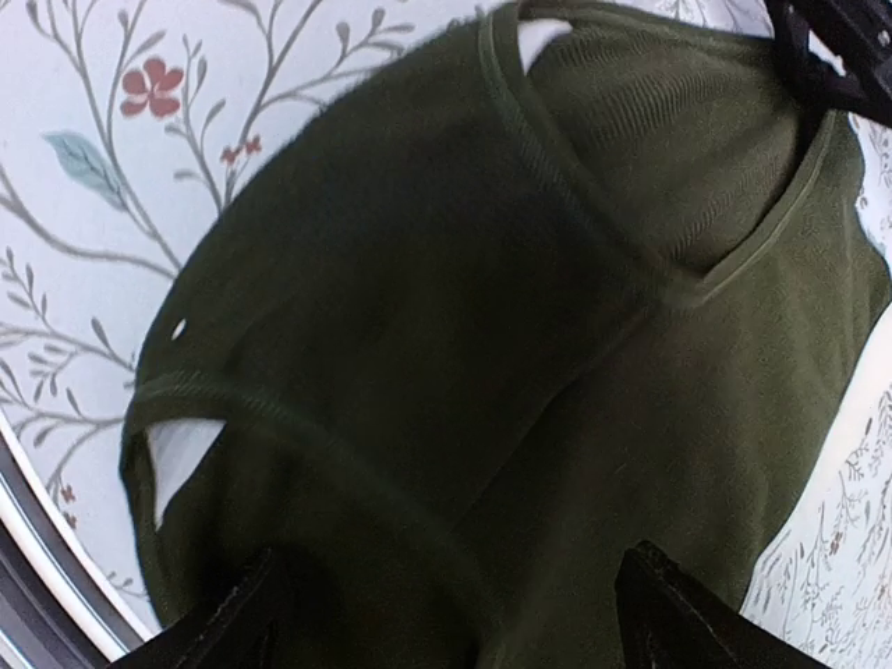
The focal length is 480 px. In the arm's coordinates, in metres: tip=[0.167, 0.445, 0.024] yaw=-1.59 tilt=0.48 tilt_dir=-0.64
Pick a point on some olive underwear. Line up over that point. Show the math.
Olive underwear: pixel (460, 349)
Spot straight below the gripper: (438, 547)
Gap right in the picture: about 0.005 m
Gap up in the picture: about 0.048 m
Picture right, in the arm's axes = (cos(yaw), sin(yaw)) = (cos(-1.59), sin(-1.59)) = (-0.019, -1.000)
Picture up, in the arm's axes = (-sin(yaw), cos(yaw)) = (1.000, -0.019)
Move = gap right * picture right + gap up * picture up = 0.005 * (-0.019, -1.000) + 0.048 * (1.000, -0.019) = (0.048, -0.006) m
Goal = tip + move = (0.167, 0.445) + (0.048, -0.006) = (0.215, 0.439) m
Length of the move = sqrt(0.048^2 + (-0.006)^2) = 0.048 m
Lined up already (within 0.02 m)? 0.048 >= 0.02, so no
